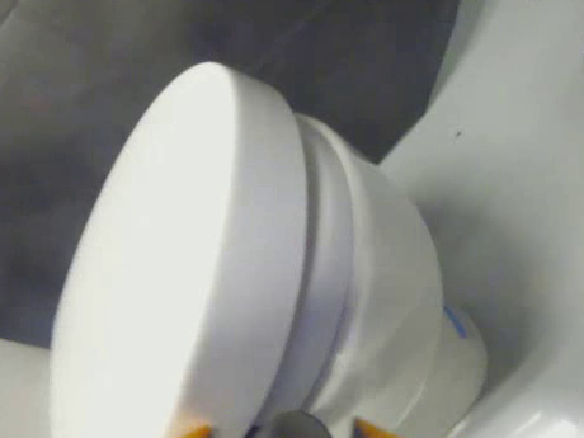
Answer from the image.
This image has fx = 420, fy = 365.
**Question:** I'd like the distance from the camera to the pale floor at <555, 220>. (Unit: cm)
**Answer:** 46.5 centimeters

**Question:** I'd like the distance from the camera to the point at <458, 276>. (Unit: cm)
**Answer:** 54.9 centimeters

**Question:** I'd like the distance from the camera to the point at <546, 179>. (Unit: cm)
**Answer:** 50.3 centimeters

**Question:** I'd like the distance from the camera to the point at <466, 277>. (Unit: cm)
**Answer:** 53.9 centimeters

